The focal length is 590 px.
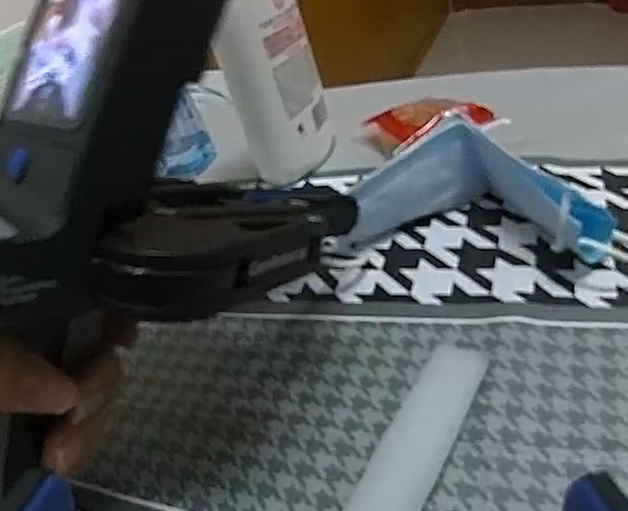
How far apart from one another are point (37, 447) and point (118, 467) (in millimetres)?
55

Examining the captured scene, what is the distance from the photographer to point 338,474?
19.0 cm

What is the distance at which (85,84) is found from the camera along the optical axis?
13.4 centimetres

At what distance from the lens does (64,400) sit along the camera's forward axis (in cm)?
15.4

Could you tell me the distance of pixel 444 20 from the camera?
3425 mm

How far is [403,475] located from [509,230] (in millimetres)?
148

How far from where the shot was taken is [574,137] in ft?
1.094

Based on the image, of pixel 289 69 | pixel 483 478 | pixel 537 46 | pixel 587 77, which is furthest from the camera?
pixel 537 46

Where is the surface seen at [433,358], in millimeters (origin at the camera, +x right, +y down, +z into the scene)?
(43, 37, 209)

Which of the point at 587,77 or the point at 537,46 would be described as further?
the point at 537,46

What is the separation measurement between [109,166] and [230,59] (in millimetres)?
212

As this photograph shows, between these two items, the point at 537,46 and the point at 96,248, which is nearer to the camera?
the point at 96,248

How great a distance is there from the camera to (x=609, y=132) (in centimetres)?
32.9

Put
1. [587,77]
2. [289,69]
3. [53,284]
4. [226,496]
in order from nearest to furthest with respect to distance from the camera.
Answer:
[53,284] < [226,496] < [289,69] < [587,77]

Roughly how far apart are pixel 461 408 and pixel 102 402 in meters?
0.119

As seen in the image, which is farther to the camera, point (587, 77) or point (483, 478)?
point (587, 77)

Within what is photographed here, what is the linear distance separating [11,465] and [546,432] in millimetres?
175

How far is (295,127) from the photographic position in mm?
361

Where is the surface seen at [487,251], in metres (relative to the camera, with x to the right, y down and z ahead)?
(0.081, -0.003, 0.267)

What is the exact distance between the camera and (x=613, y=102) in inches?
14.19

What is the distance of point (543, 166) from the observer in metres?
0.314

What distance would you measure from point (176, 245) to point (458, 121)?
17.8 centimetres

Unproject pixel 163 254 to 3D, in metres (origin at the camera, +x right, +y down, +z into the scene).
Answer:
(-0.037, -0.001, 0.141)
